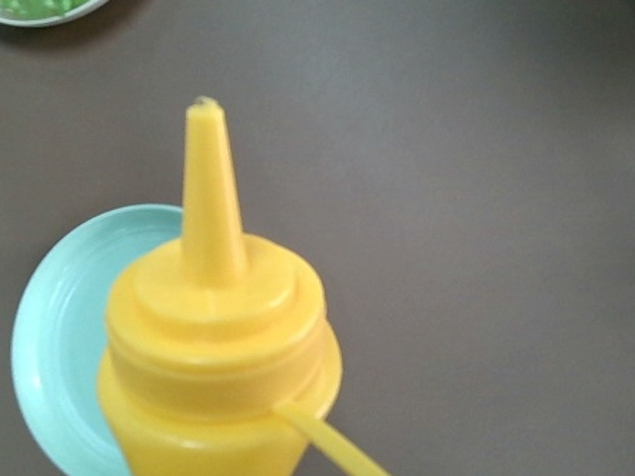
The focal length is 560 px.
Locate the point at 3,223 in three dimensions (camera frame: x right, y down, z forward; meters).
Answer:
(-0.245, -0.011, 0.413)

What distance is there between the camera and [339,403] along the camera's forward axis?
36.5cm

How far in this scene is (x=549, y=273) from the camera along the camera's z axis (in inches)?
14.21

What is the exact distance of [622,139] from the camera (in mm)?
367

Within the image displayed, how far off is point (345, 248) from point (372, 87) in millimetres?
113

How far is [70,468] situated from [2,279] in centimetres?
15.5

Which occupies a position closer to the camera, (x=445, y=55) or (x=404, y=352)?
(x=404, y=352)

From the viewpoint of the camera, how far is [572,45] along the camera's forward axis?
379 millimetres

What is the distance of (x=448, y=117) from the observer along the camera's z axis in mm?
382

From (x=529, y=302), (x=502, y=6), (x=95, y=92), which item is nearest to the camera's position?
(x=529, y=302)

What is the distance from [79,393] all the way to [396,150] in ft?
0.921

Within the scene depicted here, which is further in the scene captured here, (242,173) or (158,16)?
(158,16)

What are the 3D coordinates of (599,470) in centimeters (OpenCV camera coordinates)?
(17.1, 14.2, 34.1)

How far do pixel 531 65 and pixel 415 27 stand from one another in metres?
0.081

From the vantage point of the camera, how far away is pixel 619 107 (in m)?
0.370

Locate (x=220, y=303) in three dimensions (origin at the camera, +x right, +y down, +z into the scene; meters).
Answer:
(-0.015, 0.010, 0.085)

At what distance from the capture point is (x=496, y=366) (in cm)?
35.7

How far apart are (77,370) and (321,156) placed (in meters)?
0.231

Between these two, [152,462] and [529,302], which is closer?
[152,462]

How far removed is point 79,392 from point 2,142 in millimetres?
208

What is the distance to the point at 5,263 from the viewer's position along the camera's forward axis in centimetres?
40.8

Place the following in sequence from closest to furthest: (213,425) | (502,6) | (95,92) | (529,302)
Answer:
(213,425)
(529,302)
(502,6)
(95,92)

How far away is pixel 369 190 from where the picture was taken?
382 millimetres
